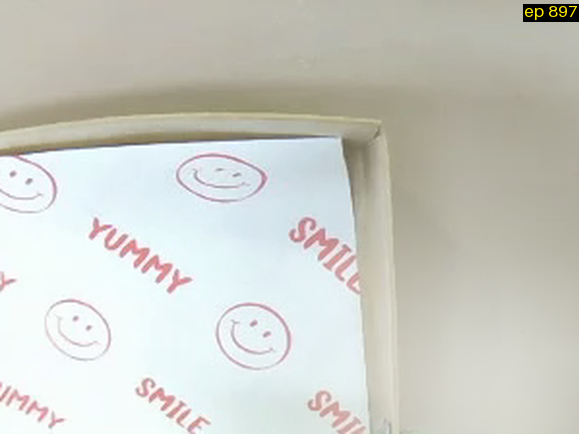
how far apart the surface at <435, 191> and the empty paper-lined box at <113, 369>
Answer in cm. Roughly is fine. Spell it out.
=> Eight centimetres
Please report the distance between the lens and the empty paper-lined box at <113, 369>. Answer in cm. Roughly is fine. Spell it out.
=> Sixteen centimetres
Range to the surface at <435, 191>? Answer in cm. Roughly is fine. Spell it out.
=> Fourteen centimetres
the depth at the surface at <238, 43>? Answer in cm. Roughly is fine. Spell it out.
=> Fourteen centimetres
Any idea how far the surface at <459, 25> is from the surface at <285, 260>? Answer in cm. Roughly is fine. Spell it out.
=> Six centimetres
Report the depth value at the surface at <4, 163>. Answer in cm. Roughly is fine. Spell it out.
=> Fourteen centimetres
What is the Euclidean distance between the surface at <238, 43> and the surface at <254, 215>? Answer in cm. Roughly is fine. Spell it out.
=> Four centimetres
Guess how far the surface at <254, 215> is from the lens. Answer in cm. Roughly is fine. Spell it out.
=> Fourteen centimetres
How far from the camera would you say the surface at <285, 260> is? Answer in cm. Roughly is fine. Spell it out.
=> Fourteen centimetres
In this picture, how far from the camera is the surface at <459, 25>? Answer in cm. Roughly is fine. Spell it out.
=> Thirteen centimetres
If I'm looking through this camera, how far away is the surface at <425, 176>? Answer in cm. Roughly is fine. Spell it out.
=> Fourteen centimetres
